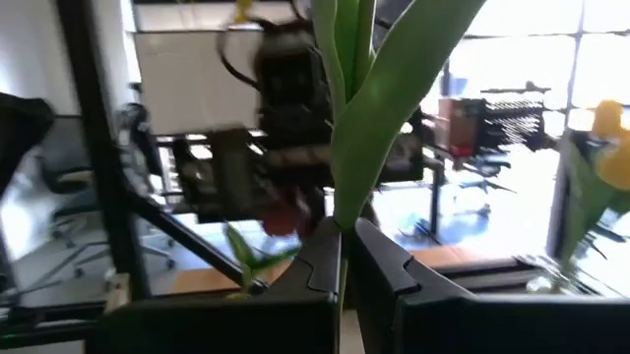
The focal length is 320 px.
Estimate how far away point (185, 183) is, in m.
0.227
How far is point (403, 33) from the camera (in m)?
0.078
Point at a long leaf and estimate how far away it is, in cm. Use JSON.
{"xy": [427, 30], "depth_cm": 7.7}
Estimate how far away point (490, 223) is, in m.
2.804
